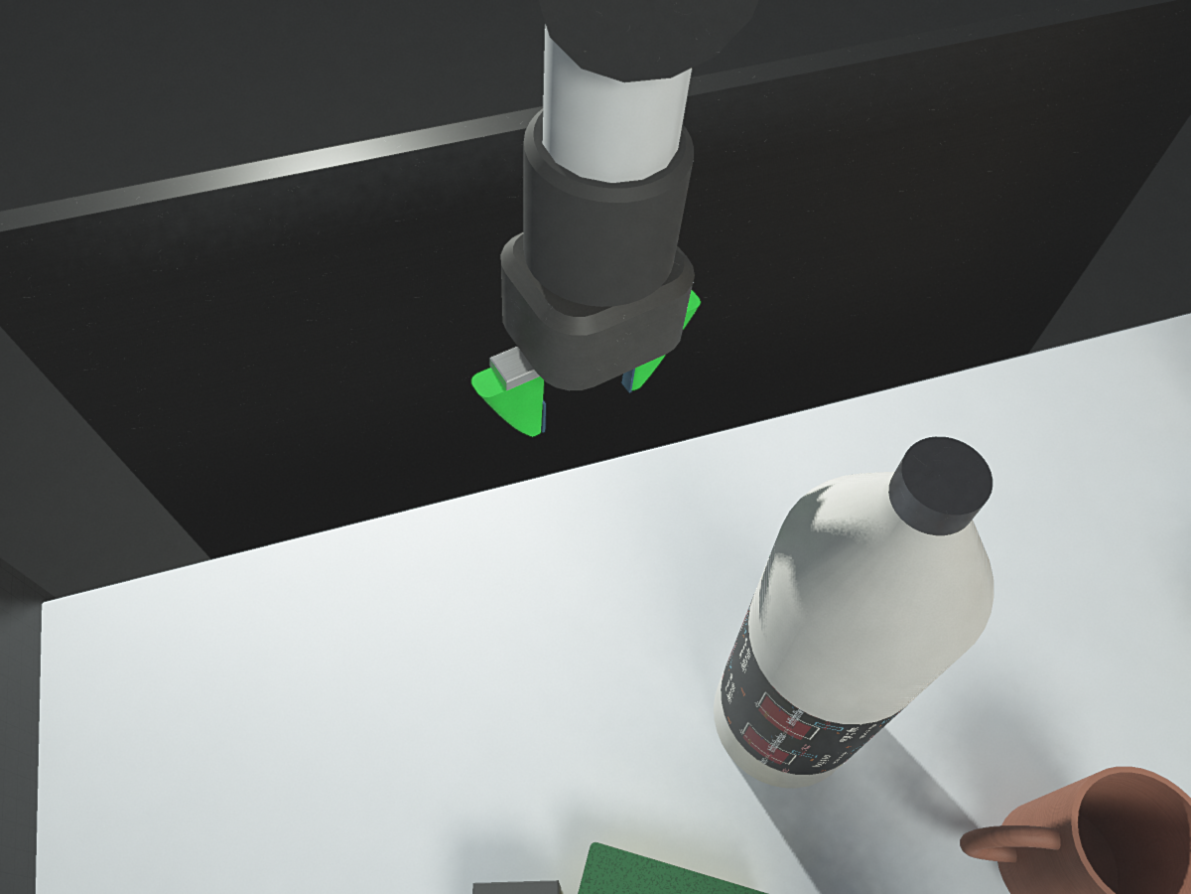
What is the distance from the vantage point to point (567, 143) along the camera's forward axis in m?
0.275

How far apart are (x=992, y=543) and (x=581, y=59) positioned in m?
0.512

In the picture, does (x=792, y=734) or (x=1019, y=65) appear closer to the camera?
(x=792, y=734)

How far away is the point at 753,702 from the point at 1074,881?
0.179 meters

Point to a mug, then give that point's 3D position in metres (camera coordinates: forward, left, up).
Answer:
[1114,835], at (0.521, -0.296, -0.222)

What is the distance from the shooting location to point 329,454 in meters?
0.958

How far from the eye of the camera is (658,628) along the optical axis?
0.601m

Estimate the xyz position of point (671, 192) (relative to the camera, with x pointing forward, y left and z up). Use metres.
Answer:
(0.287, -0.024, 0.080)

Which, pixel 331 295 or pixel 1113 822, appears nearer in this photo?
pixel 1113 822

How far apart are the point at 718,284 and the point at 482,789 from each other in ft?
1.775

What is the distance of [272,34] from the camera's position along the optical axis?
81.48 inches

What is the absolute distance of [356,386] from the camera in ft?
2.873

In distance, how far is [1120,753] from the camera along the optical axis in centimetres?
56.0

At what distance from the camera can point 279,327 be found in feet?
2.553

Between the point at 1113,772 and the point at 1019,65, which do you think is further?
the point at 1019,65

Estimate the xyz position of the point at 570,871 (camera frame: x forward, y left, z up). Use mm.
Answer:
(527, 15, -245)

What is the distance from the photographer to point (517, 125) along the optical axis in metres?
0.677

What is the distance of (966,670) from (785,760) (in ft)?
0.543
